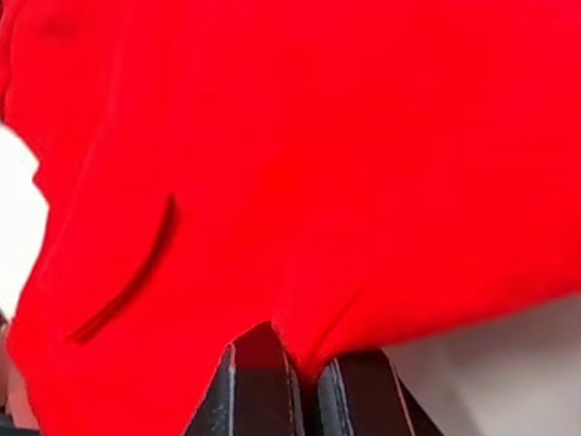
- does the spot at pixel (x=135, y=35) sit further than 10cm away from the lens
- Yes.
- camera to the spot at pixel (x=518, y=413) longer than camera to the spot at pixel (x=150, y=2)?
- No.
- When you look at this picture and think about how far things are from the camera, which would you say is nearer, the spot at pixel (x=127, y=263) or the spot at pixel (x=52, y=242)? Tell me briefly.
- The spot at pixel (x=127, y=263).
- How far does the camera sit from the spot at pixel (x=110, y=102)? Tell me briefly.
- About 17.6cm from the camera.
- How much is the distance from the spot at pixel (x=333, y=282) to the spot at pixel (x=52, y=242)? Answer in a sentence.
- My estimate is 12.1cm.
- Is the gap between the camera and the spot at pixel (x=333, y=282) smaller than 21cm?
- Yes.
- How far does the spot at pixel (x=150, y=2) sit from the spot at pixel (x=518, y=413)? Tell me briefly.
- Somewhere around 13.4cm.
